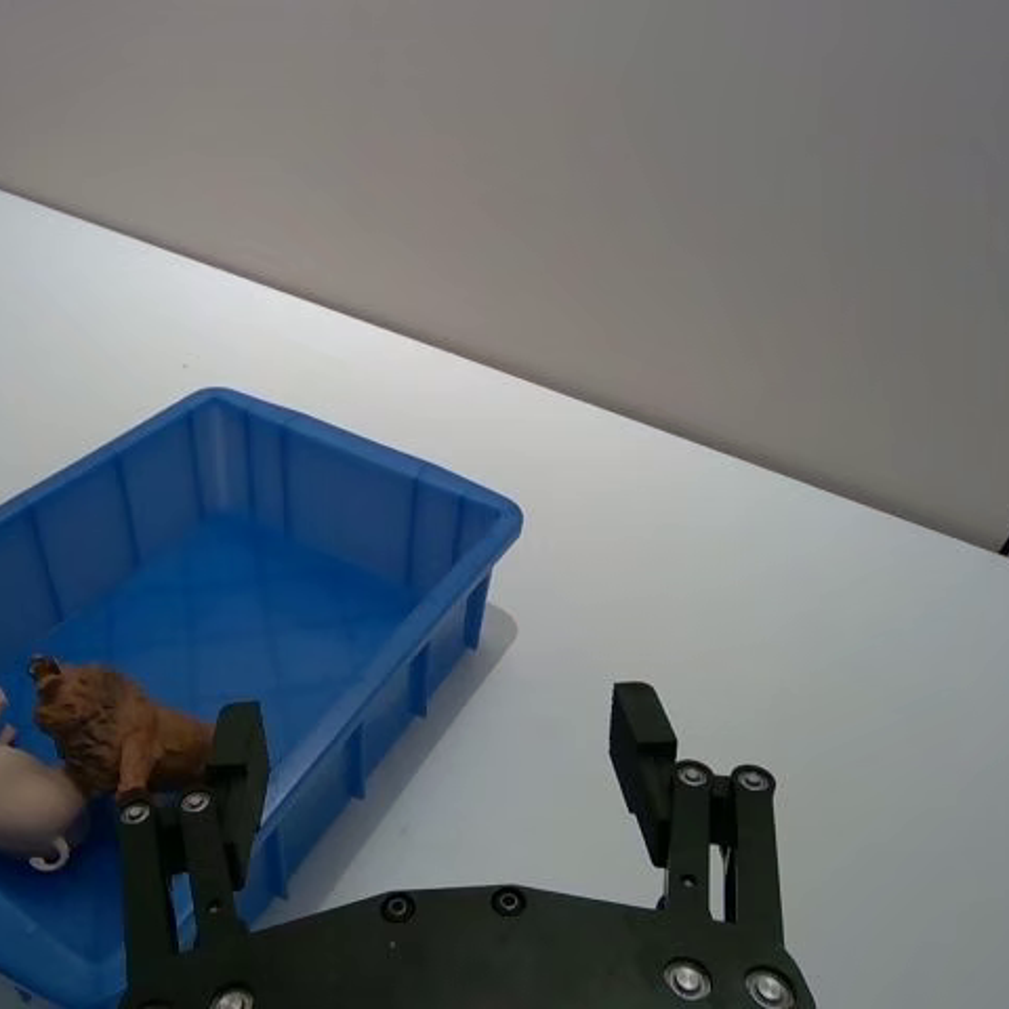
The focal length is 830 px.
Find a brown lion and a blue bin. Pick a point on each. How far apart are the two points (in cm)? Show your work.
Brown lion: pixel (120, 745), depth ≈ 27.3 cm
Blue bin: pixel (242, 551), depth ≈ 42.4 cm
Difference across the image ≈ 5.6 cm
Depth difference = 42.4 − 27.3 = 15.1 cm
Straight-line distance = √(difference across the image² + depth difference²) = √(5.6² + 15.1²) = 16.1 cm
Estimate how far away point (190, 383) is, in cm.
56.4
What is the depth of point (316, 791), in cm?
28.1
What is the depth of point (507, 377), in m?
0.602
